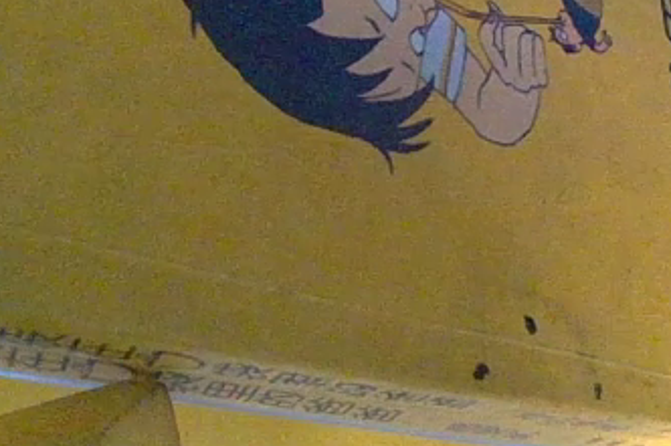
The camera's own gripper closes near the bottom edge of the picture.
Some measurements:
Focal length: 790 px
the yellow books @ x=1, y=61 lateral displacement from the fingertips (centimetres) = 4 left
